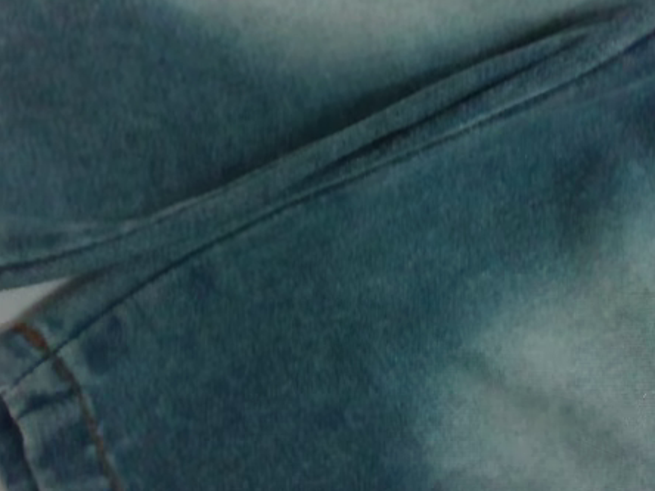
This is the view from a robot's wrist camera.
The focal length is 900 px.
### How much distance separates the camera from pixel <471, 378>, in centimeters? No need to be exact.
24 cm

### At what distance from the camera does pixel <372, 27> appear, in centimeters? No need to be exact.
26 cm

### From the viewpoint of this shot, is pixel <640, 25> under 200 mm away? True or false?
false

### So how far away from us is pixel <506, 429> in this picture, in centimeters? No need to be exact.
24 cm

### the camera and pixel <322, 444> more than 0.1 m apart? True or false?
true

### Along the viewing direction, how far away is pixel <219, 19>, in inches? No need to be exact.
10 in

